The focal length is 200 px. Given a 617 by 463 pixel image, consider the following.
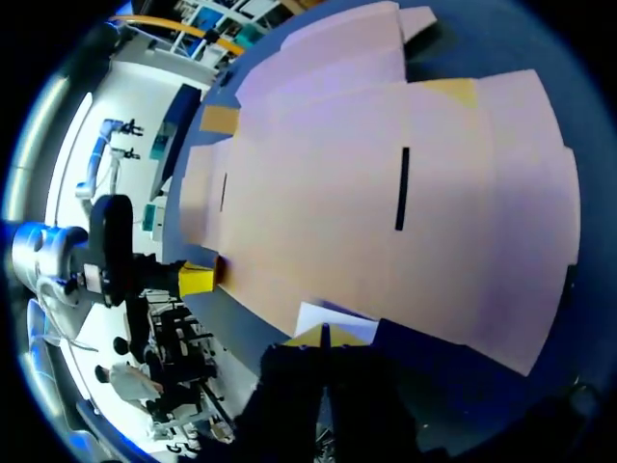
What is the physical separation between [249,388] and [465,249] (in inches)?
82.23

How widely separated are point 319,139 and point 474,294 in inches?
5.38

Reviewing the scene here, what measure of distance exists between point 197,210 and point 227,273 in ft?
0.346

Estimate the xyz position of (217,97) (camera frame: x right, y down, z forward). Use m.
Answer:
(-0.265, -0.378, 0.351)

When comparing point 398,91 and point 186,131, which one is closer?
point 398,91

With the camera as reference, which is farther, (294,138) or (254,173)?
(254,173)

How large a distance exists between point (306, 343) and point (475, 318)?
78 mm

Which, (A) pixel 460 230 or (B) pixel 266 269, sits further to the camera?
(B) pixel 266 269

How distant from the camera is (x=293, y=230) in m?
0.138

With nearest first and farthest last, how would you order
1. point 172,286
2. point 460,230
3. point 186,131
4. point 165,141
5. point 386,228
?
1. point 460,230
2. point 386,228
3. point 172,286
4. point 186,131
5. point 165,141

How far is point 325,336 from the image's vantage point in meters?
0.088

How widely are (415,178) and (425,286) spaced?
5.4 centimetres

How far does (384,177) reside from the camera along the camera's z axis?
10.1 cm

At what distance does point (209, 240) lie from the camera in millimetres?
227

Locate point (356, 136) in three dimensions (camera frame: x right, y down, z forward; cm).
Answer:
(2.1, -7.1, 11.3)

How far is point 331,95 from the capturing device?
12.8cm

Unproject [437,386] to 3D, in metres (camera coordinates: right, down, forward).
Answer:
(0.059, 0.071, 0.073)

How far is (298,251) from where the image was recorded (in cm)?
13.4

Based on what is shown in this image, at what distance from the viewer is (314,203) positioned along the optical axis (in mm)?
129

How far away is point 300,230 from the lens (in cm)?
13.4

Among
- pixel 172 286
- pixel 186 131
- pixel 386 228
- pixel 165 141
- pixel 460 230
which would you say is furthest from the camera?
pixel 165 141

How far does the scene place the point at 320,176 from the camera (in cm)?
12.7
